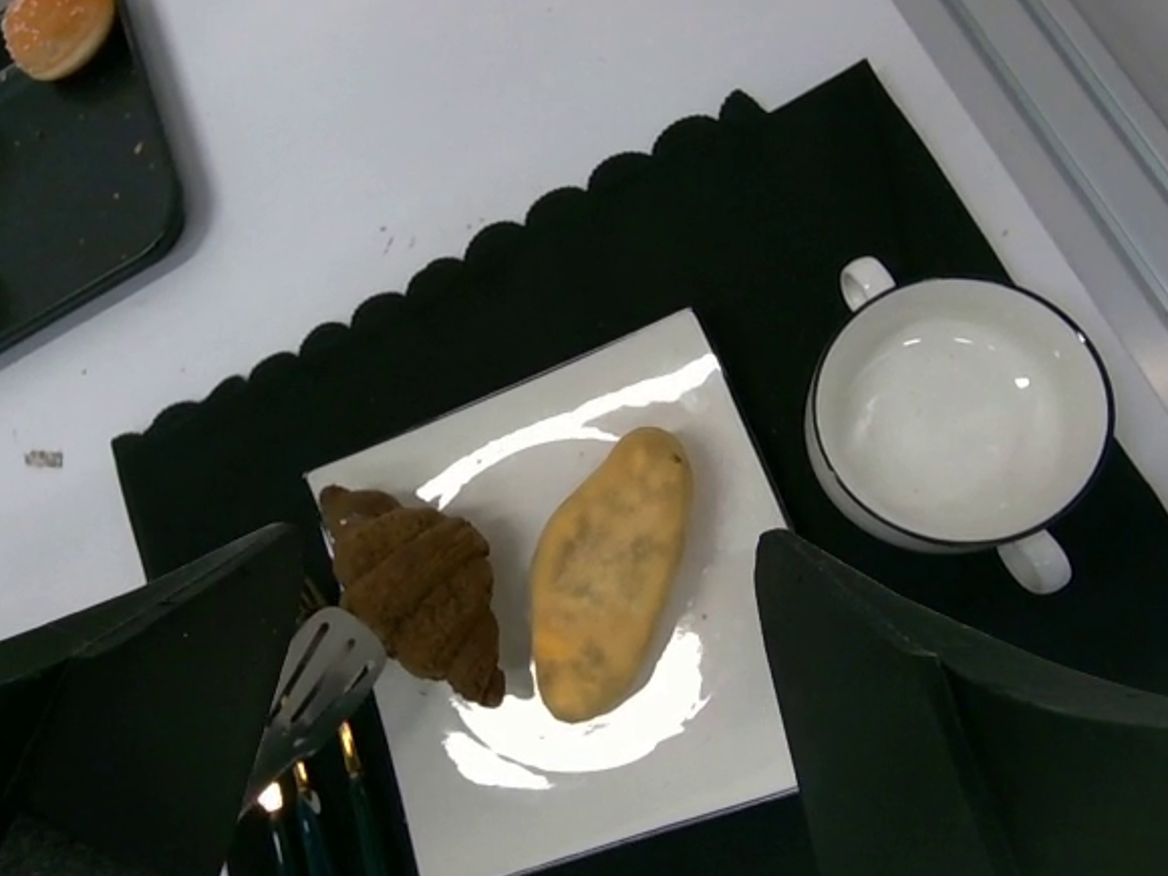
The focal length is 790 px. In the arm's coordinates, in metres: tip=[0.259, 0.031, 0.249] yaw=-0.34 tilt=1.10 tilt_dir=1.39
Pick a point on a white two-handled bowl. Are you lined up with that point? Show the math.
White two-handled bowl: at (961, 405)
Where the gripper would land, going straight down: (692, 586)
Gap right in the image ≈ 0.115 m
Gap up in the image ≈ 0.075 m
Image right, in the arm's axes = (cos(yaw), sin(yaw)) = (cos(-0.34), sin(-0.34)) = (0.943, -0.333)
Image up, in the arm's axes = (-sin(yaw), cos(yaw)) = (0.333, 0.943)
Move = gap right · image right + gap up · image up = 0.115 · (0.943, -0.333) + 0.075 · (0.333, 0.943) = (0.133, 0.032) m
New position = tip + move = (0.259, 0.031) + (0.133, 0.032) = (0.392, 0.063) m
Distance to move = √(0.133² + 0.032²) = 0.137 m
Lined up (within 0.02 m)? 0.137 ≥ 0.02, so no
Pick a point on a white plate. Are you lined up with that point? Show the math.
White plate: at (512, 792)
Where the gripper would land, going straight down: (692, 586)
Gap right in the image ≈ -0.083 m
Gap up in the image ≈ -0.092 m
Image right, in the arm's axes = (cos(yaw), sin(yaw)) = (cos(-0.34), sin(-0.34)) = (0.943, -0.333)
Image up, in the arm's axes = (-sin(yaw), cos(yaw)) = (0.333, 0.943)
Move = gap right · image right + gap up · image up = -0.083 · (0.943, -0.333) + (-0.092) · (0.333, 0.943) = (-0.109, -0.059) m
New position = tip + move = (0.259, 0.031) + (-0.109, -0.059) = (0.150, -0.028) m
Distance to move = √((-0.109)² + (-0.059)²) = 0.124 m
Lined up (within 0.02 m)? 0.124 ≥ 0.02, so no
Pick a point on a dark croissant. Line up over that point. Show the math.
Dark croissant: at (413, 572)
Where the gripper would land, going straight down: (692, 586)
Gap right in the image ≈ -0.117 m
Gap up in the image ≈ 0.004 m
Image right, in the arm's axes = (cos(yaw), sin(yaw)) = (cos(-0.34), sin(-0.34)) = (0.943, -0.333)
Image up, in the arm's axes = (-sin(yaw), cos(yaw)) = (0.333, 0.943)
Move = gap right · image right + gap up · image up = -0.117 · (0.943, -0.333) + 0.004 · (0.333, 0.943) = (-0.109, 0.043) m
New position = tip + move = (0.259, 0.031) + (-0.109, 0.043) = (0.150, 0.074) m
Distance to move = √((-0.109)² + 0.043²) = 0.117 m
Already lined up (within 0.02 m)? 0.117 ≥ 0.02, so no
